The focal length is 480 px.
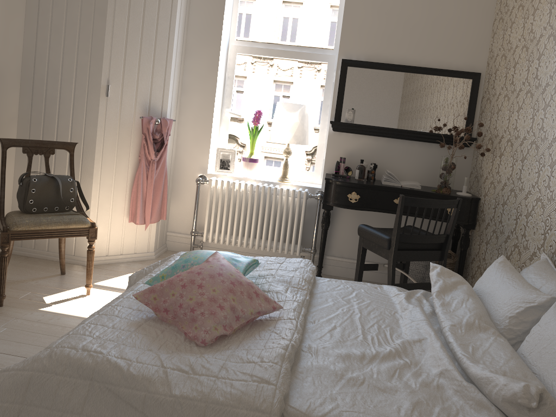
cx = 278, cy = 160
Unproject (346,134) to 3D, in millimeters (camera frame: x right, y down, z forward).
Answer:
(542, -206, 3813)

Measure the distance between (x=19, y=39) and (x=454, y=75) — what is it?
3184 millimetres

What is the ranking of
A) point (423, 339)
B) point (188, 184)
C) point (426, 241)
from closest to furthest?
point (423, 339)
point (426, 241)
point (188, 184)

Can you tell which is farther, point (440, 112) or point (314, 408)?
point (440, 112)

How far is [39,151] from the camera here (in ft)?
10.2

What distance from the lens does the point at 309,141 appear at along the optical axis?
411 cm

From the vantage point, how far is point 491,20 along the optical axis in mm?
3620

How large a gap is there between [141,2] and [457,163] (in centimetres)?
266

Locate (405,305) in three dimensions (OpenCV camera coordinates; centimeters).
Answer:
(52, 60, 196)

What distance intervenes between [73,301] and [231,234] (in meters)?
1.36

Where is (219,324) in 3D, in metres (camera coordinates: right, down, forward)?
(-0.18, 0.51, 1.48)

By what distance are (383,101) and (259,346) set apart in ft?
8.82

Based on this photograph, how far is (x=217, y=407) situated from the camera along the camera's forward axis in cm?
118

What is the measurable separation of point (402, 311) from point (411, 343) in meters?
0.32

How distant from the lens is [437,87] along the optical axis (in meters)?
3.70

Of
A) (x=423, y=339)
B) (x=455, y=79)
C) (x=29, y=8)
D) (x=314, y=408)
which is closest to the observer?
(x=314, y=408)

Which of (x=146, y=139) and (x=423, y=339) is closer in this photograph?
(x=423, y=339)

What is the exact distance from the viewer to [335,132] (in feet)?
12.5

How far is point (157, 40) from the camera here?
3.56m

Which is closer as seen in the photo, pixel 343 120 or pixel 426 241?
pixel 426 241

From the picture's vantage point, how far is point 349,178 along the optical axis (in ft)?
11.9

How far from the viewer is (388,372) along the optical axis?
1441 millimetres

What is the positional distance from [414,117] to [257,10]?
161 cm
